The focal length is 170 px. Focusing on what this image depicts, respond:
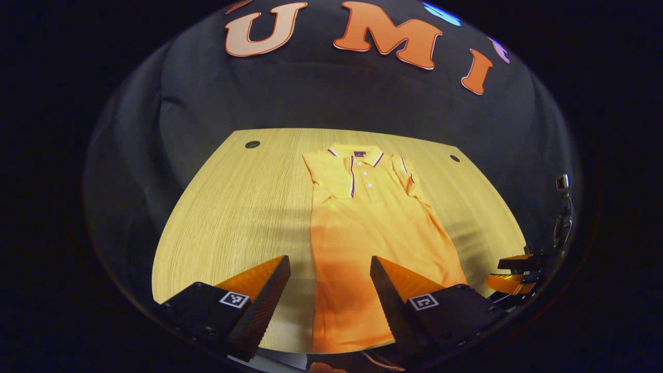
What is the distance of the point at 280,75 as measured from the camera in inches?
16.56

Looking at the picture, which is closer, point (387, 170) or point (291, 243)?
point (291, 243)

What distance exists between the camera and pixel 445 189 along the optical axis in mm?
430

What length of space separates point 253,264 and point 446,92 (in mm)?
839

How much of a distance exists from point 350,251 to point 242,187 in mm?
312

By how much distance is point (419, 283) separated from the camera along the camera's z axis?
86mm

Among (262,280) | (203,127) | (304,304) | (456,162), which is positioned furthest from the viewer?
(456,162)

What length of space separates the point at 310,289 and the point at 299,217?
164 millimetres

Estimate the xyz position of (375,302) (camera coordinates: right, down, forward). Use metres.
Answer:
(0.072, 0.209, 0.208)

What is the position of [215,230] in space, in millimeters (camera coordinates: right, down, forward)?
(-248, 97, 281)

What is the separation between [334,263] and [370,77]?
2.080ft

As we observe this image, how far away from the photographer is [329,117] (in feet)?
1.985

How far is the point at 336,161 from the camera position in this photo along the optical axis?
1.546 feet

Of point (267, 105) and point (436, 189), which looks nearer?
point (436, 189)

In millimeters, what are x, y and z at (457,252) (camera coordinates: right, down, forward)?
(288, 159, 273)

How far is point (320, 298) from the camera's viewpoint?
0.694 feet

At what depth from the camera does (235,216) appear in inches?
12.42

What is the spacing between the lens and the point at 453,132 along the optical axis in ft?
2.028

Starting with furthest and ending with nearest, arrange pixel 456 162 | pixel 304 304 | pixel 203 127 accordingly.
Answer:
pixel 456 162 → pixel 203 127 → pixel 304 304

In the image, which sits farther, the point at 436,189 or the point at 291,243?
the point at 436,189

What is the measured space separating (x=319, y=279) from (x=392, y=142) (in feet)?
2.038

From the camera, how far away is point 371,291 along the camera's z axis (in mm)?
223

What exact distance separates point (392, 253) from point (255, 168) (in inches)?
16.74
